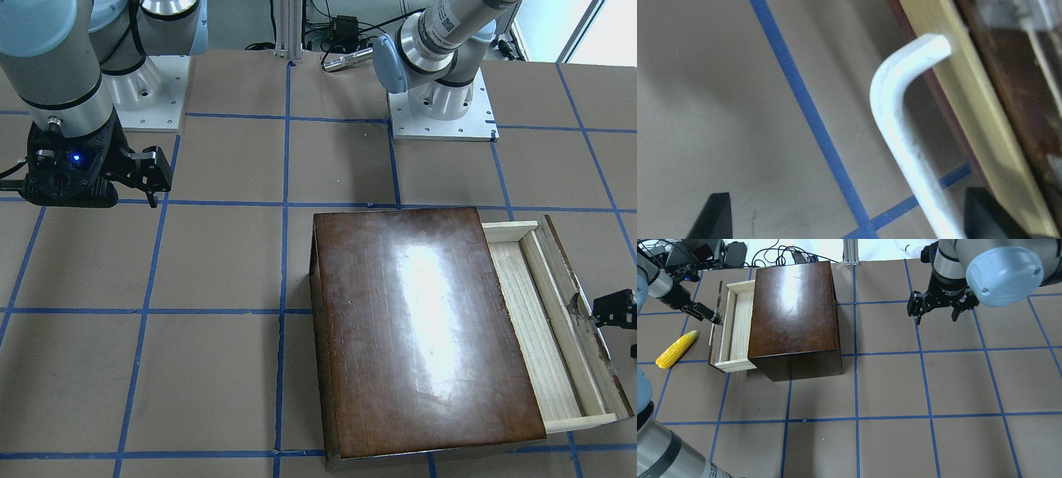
For the TCP to aim directly at the white handle at column 905, row 127, the required in-plane correction is 0.019 m to the right and 0.039 m up.
